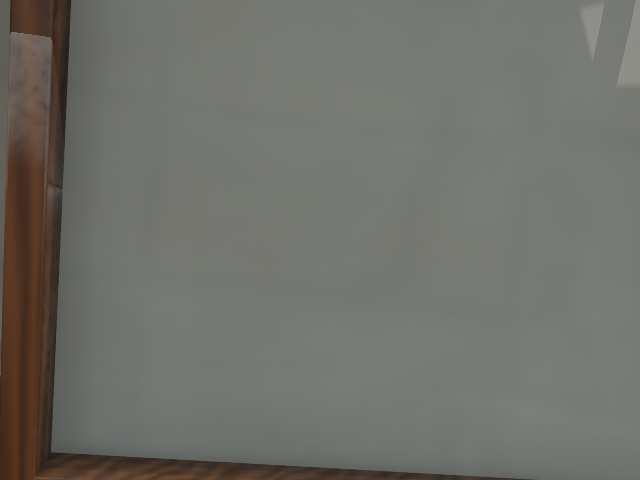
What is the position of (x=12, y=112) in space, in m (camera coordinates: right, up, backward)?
(-0.446, 0.185, -0.856)

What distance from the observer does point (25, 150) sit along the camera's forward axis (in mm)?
868

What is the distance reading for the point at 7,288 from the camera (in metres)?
0.905

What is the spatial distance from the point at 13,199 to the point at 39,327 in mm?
202

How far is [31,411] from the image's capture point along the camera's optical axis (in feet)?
3.107

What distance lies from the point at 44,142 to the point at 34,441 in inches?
18.99

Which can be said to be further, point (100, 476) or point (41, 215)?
point (100, 476)

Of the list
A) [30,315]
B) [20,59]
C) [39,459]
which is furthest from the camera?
[39,459]

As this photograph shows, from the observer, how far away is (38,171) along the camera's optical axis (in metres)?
0.876

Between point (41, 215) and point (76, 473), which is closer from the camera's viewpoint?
point (41, 215)

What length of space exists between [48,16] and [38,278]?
1.264ft

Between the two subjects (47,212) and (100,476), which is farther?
(100,476)

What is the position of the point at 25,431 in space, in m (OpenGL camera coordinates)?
(-0.475, -0.309, -0.953)

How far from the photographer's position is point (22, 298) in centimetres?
91.0

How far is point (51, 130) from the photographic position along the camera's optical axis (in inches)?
34.51

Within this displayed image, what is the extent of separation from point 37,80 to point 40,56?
0.112 ft

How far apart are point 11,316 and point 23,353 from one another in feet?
0.205

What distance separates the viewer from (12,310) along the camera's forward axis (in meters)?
0.912

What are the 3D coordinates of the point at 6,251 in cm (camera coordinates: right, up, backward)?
(-47.5, -1.7, -89.4)

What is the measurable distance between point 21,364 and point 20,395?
0.053m

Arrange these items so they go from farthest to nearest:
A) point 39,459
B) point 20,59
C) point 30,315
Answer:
1. point 39,459
2. point 30,315
3. point 20,59

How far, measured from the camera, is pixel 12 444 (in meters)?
0.955

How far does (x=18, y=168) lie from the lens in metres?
0.872
